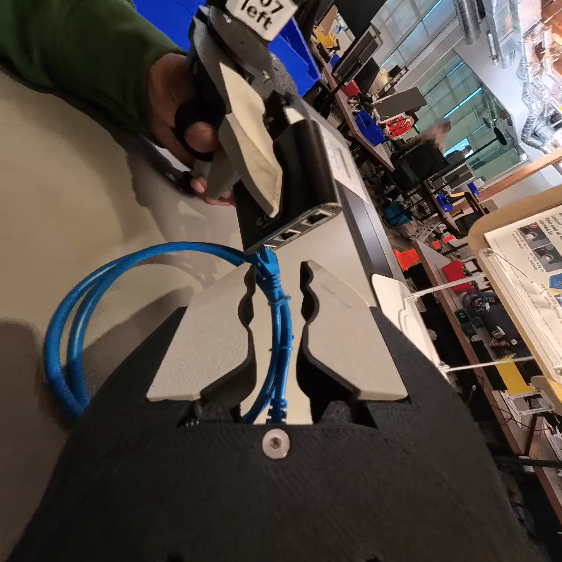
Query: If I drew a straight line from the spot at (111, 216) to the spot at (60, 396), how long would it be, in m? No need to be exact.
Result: My estimate is 0.13 m.
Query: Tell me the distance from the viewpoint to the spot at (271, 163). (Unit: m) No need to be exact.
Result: It's about 0.12 m away.
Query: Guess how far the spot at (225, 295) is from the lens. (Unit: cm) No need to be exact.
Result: 10 cm from the camera.
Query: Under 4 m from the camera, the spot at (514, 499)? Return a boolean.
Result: true
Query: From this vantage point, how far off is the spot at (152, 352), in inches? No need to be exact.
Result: Roughly 3 in.
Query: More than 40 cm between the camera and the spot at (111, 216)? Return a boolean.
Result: false
